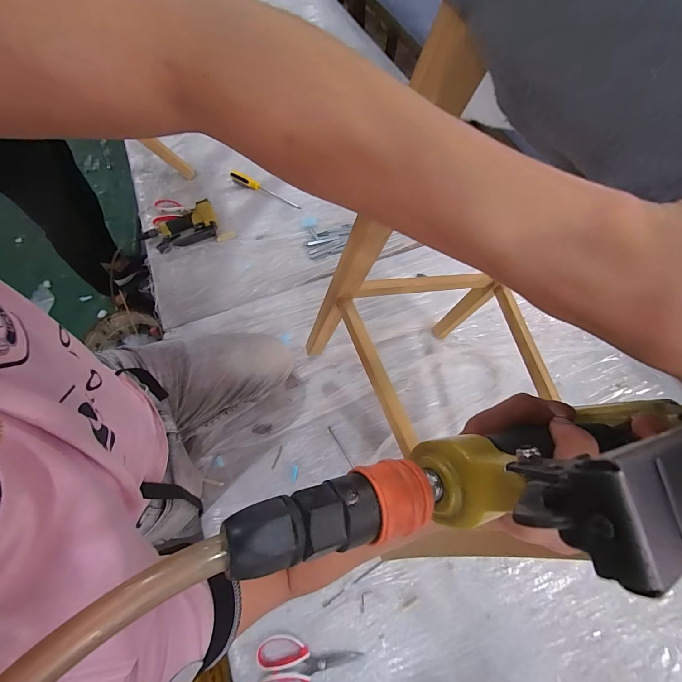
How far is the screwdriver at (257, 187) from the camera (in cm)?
111.2
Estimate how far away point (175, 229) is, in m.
1.00
